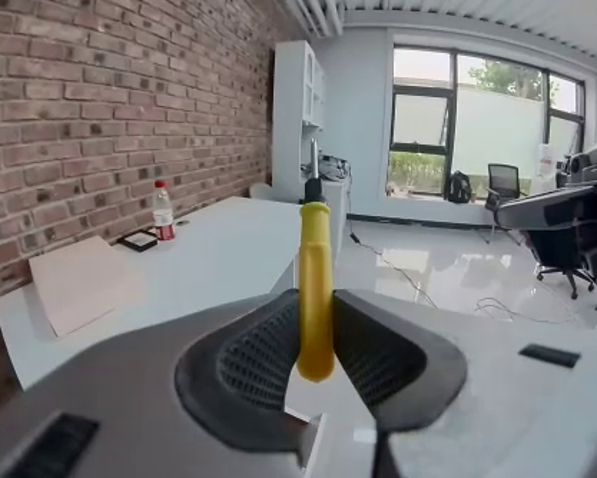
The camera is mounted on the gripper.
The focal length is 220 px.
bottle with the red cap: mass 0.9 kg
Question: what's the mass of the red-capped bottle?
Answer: The red-capped bottle's mass is 0.9 kg.

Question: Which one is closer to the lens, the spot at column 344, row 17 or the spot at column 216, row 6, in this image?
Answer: spot at column 216, row 6

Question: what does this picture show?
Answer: A gripper's view of a yellow-handled tool held between its fingers, with a white table, brick wall and windows behind it.

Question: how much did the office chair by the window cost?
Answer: can't tell from the photo

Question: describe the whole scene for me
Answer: A gripper with black ribbed fingers is holding a yellow-handled tool in a bright office-like room. On the left, a white table against a brick wall has a bottle with a red cap, a flat pinkish-tan piece and a small dark-framed item on it. Further back there's a tall white cabinet, large windows, office chairs and cables on a shiny floor.

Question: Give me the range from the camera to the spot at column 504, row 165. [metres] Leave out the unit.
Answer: 2.14

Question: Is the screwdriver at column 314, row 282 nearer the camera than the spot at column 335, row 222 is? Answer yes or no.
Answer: Yes.

